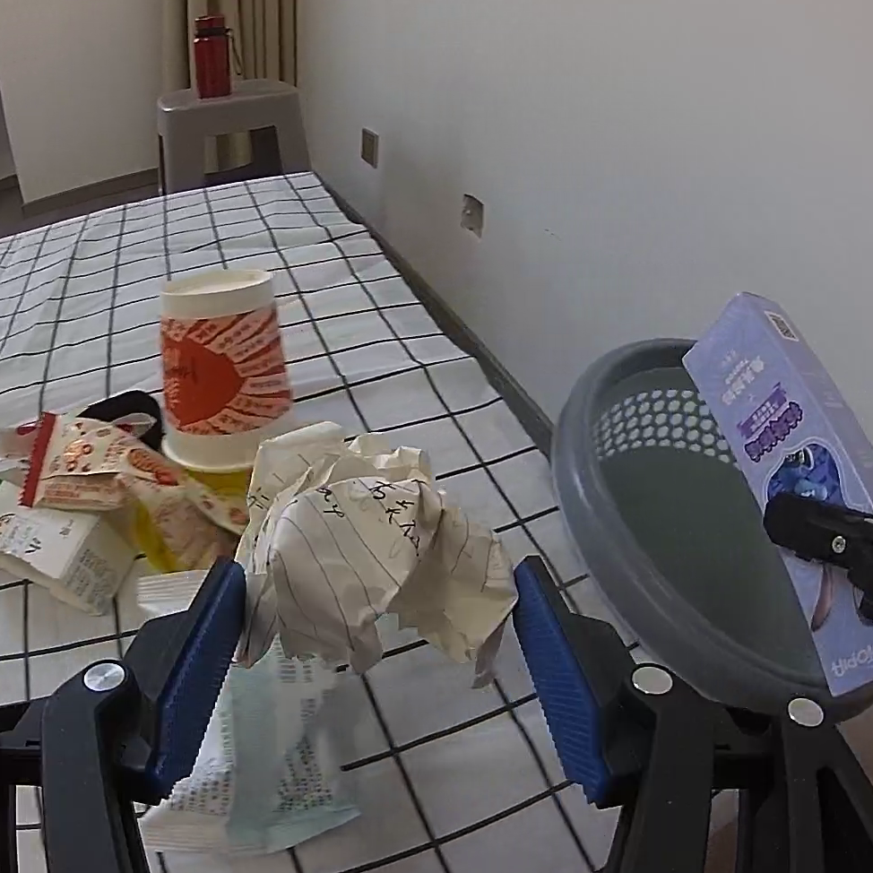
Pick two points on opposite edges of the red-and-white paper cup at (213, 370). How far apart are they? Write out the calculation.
Actual span ≈ 5.7 cm
Opposite edges: (163, 371), (287, 369)
Apparent span = √((287 - 163)² + (371 - 369)²) = 124 px
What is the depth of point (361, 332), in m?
0.357
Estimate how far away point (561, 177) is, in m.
0.672
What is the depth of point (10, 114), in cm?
136.6
